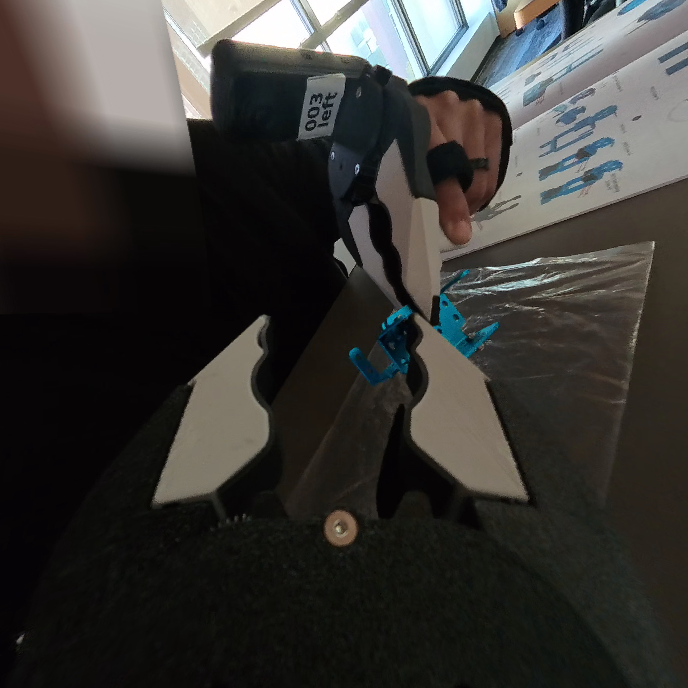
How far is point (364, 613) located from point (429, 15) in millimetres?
4686

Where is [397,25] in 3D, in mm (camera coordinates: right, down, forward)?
(517, -3049, 2765)

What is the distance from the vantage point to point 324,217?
1.317 feet

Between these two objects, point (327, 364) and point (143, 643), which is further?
point (327, 364)

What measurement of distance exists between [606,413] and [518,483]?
0.378 ft

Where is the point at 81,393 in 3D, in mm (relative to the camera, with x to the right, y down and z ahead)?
(-206, 39, 226)

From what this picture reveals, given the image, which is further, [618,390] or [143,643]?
[618,390]

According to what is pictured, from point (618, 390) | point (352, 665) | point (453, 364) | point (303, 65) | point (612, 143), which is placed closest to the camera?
point (352, 665)

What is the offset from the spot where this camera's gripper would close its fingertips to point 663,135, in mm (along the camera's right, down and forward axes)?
(236, -138, 60)

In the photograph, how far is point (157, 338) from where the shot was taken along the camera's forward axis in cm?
26.6

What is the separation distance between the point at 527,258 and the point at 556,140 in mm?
164

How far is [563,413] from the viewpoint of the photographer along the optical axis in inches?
5.85

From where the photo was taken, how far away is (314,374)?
0.32 m

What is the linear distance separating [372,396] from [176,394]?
174mm

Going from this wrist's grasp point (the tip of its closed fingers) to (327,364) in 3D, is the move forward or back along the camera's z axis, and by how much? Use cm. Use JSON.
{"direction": "forward", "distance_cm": 15.8}

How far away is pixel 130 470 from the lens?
0.07m

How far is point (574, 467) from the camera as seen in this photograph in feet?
0.44

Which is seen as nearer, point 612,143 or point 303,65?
point 303,65

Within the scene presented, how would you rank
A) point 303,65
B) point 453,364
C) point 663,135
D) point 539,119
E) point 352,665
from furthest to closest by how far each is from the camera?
point 539,119 → point 663,135 → point 303,65 → point 453,364 → point 352,665

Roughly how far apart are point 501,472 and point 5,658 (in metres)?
0.37

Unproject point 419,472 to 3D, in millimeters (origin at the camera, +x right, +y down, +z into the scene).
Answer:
(18, 31, 70)

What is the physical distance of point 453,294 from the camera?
25.3 cm

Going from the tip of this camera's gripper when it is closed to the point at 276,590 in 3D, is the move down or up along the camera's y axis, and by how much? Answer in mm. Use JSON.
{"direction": "down", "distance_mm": 53}

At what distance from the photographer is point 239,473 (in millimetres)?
65

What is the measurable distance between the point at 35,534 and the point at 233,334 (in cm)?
20.7

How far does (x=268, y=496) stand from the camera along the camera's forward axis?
6.1 cm

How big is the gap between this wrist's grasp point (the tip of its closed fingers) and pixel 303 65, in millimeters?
145
